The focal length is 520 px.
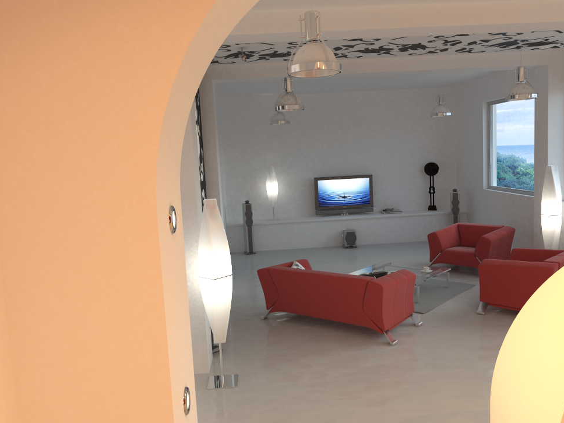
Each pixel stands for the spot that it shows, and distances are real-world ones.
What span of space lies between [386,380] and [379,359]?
49 centimetres

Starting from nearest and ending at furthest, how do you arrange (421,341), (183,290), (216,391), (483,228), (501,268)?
1. (183,290)
2. (216,391)
3. (421,341)
4. (501,268)
5. (483,228)

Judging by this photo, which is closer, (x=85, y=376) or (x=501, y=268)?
(x=85, y=376)

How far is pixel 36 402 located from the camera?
5.56 ft

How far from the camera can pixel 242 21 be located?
16.0 ft

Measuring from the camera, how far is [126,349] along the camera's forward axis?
169 cm

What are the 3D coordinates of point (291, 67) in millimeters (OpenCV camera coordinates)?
(65, -970, 3482)

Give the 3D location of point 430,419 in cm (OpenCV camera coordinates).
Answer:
(119, 166, 411)

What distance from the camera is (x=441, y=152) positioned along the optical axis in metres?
12.2

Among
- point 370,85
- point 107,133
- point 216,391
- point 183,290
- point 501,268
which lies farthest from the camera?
point 370,85

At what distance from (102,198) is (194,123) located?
12.2ft

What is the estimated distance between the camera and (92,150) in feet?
5.29

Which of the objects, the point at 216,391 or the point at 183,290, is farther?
the point at 216,391

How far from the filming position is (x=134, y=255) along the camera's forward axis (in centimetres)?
165

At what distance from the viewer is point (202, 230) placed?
4.82m

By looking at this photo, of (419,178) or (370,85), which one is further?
(419,178)

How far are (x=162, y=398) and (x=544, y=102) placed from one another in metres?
8.06

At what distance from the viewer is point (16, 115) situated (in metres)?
1.59

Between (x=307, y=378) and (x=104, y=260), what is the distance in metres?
3.72

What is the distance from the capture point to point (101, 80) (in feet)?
5.22

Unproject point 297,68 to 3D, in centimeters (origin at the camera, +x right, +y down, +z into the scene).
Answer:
(10, -95, 344)

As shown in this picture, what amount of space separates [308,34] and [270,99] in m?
8.54

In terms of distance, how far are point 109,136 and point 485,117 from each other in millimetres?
10392
